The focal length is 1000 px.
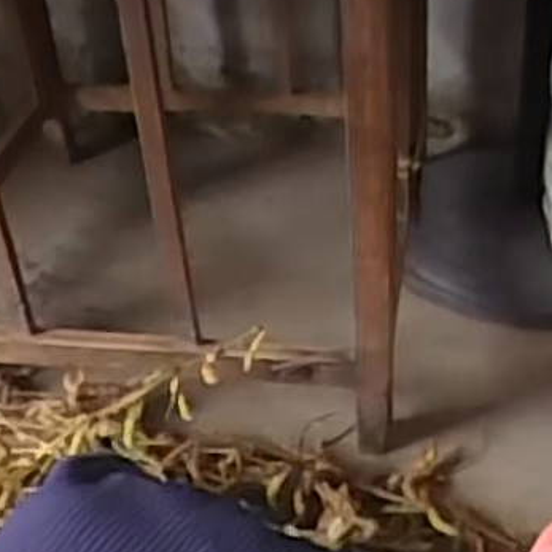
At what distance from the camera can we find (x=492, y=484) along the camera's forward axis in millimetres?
1072

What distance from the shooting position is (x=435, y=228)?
136.7 centimetres

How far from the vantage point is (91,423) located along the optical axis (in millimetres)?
1001

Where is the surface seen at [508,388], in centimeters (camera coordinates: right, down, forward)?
(27.9, 13.5, 120.0)

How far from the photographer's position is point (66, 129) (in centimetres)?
166.0

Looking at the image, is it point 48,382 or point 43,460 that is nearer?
point 43,460

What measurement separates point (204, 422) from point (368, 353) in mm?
230

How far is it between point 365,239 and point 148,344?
0.934ft

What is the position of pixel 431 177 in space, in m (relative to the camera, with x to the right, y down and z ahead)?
(0.227, -0.143, 1.441)

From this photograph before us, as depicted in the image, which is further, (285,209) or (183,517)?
(285,209)

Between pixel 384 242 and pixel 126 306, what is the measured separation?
520mm

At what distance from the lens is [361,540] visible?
0.91m

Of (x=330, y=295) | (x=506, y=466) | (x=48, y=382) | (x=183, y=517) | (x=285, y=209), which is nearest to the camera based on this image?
(x=183, y=517)

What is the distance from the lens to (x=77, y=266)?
144.3 cm

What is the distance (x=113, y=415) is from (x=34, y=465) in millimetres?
88

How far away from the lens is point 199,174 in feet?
5.37

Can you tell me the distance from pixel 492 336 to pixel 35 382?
0.57 meters

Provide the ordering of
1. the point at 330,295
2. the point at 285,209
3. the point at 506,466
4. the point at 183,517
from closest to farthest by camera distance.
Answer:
the point at 183,517 → the point at 506,466 → the point at 330,295 → the point at 285,209

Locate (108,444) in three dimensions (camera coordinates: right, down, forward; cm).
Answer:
(-17.0, 17.1, 103.0)

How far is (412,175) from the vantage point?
122.3 cm

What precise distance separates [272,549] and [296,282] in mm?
887

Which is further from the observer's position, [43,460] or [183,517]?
[43,460]

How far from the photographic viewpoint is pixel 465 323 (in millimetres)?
1287
